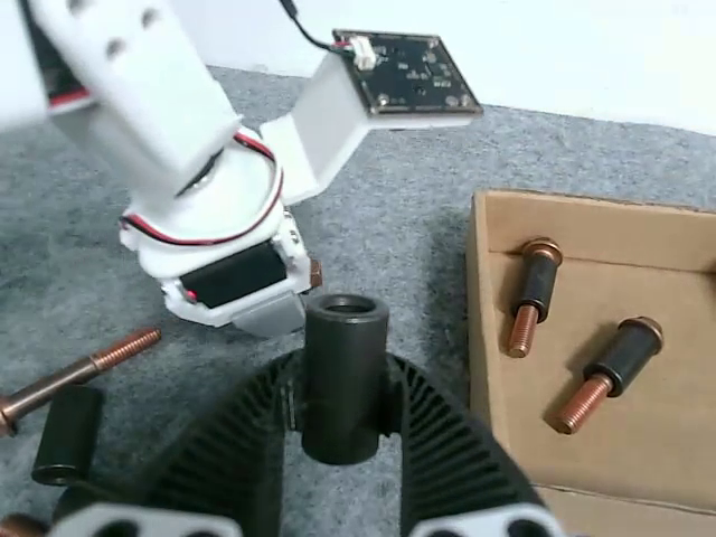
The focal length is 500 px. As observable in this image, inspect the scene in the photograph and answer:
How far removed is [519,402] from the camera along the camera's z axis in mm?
218

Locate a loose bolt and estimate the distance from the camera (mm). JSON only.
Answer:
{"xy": [85, 370], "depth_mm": 213}

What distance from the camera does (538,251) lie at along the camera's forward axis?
0.872 feet

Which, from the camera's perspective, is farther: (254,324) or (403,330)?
(403,330)

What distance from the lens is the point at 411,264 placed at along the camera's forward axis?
0.28m

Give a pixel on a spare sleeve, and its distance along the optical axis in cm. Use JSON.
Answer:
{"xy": [68, 437], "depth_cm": 18.7}

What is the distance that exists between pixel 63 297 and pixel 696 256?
329 millimetres

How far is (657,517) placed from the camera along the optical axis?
16.0 centimetres

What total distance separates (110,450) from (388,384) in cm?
14.1

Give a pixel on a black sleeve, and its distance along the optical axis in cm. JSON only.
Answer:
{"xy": [345, 337], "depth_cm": 10.8}

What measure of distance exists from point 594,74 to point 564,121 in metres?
0.04

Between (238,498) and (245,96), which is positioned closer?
(238,498)

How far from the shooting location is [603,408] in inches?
8.55

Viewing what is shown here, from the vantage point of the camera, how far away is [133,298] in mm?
251

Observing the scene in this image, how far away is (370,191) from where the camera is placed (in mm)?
321

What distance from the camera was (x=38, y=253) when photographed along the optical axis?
0.883 ft

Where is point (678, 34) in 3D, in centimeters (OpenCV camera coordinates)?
(21.8, -16.6, 35.6)

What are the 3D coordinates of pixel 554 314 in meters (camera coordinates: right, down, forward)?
(0.092, 0.023, 0.254)

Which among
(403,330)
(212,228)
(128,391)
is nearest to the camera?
(212,228)

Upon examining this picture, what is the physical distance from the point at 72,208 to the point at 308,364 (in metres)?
0.25
